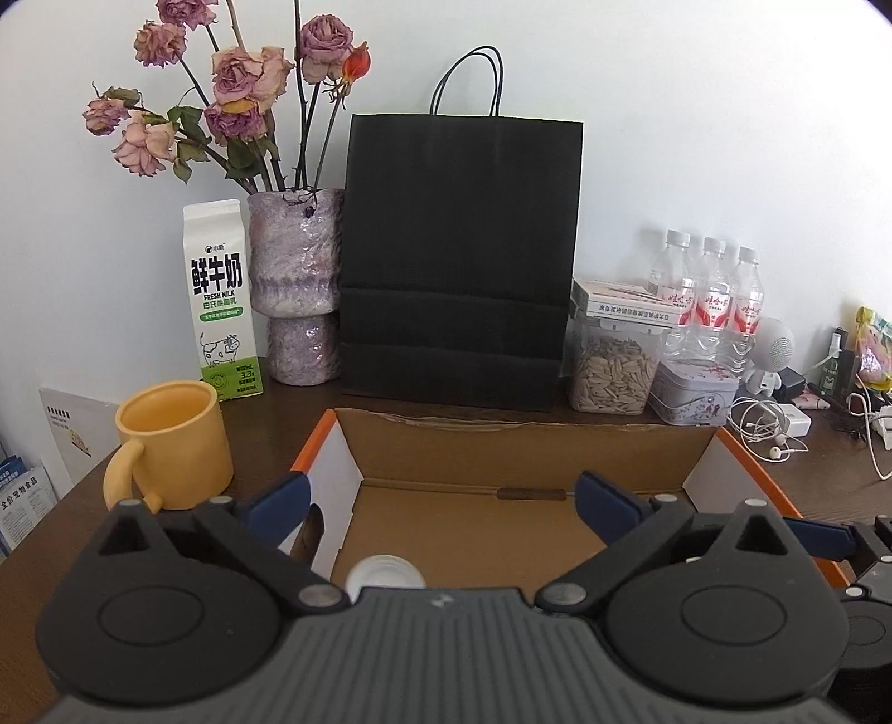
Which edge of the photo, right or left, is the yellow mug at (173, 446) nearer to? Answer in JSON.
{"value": "left"}
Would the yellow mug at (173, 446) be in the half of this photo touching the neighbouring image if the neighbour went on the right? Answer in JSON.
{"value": "no"}
